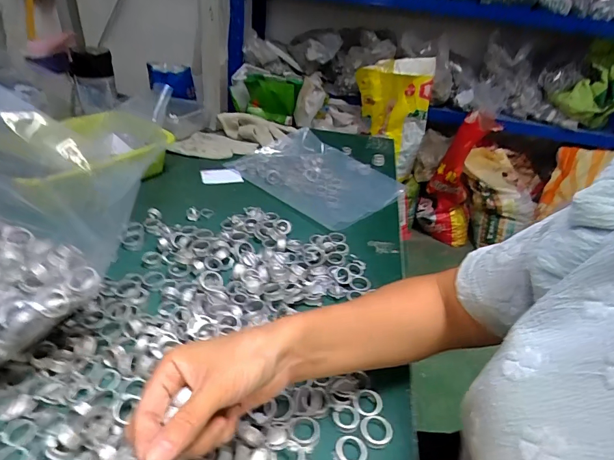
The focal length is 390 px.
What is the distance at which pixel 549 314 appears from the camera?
0.802ft

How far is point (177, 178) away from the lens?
0.733 meters

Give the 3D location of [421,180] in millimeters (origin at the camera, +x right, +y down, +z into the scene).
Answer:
(571, -244, 1948)

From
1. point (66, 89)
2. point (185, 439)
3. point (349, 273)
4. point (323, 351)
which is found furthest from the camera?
point (66, 89)

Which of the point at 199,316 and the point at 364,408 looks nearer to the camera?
the point at 364,408

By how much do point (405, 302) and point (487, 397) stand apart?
0.131 metres

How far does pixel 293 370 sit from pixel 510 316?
0.179 metres

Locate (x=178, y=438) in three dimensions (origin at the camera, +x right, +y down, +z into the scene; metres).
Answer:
(-0.074, 0.120, 0.224)

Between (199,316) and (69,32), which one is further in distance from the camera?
(69,32)

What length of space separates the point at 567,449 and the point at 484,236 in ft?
6.201

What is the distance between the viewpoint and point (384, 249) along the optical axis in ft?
1.995

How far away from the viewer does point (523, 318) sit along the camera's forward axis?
25.8 centimetres

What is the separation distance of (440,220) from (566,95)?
0.819 meters

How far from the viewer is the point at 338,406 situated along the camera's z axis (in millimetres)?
378

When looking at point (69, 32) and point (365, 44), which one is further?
point (365, 44)

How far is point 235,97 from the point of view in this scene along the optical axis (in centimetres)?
206.0

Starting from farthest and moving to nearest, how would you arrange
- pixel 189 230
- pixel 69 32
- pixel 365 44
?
pixel 365 44
pixel 69 32
pixel 189 230

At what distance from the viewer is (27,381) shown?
37.0 cm

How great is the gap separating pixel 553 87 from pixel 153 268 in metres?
2.039

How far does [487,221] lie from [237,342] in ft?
6.239

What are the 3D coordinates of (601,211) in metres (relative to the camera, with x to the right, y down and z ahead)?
(0.180, -0.011, 0.239)

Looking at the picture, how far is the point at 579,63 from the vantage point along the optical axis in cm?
181.1

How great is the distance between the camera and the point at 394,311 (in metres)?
0.361
